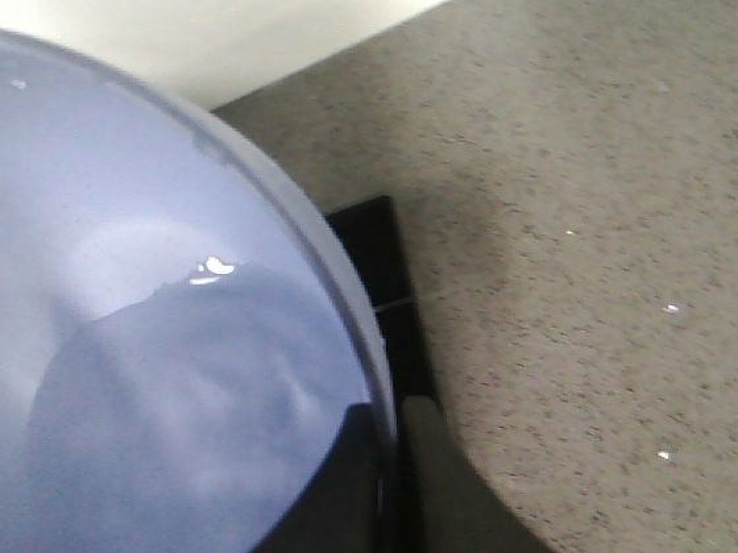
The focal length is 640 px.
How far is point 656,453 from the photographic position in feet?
1.003

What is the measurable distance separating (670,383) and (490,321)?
0.315ft

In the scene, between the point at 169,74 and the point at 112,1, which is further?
the point at 169,74

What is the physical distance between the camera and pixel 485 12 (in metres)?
0.397

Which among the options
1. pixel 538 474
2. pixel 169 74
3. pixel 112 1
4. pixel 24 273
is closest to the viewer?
pixel 24 273

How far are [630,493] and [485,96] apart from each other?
23.3 centimetres

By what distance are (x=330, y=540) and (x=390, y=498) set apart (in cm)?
3.4

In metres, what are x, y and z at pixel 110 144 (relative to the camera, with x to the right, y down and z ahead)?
(-0.055, -0.028, 0.141)

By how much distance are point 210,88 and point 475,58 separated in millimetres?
181

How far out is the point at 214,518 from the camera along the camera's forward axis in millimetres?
156

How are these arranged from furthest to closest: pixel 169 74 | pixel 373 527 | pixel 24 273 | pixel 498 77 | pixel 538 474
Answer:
pixel 169 74, pixel 498 77, pixel 538 474, pixel 24 273, pixel 373 527

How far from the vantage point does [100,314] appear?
17.0 cm

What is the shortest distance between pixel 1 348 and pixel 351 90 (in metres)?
0.305

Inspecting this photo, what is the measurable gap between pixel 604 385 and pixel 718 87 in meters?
0.166

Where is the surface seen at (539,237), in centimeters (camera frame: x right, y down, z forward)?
(9.5, -2.2, 35.6)

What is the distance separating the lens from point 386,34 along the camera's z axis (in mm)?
424

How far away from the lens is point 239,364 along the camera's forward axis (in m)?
0.159

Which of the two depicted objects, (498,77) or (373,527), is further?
(498,77)

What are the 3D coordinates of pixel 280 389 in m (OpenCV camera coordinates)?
(-0.021, 0.027, 0.154)

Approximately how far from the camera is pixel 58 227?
0.524 ft

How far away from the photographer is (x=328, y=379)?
14.5 cm

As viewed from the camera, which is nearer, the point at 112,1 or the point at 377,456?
the point at 377,456

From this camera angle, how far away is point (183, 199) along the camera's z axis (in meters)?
0.147
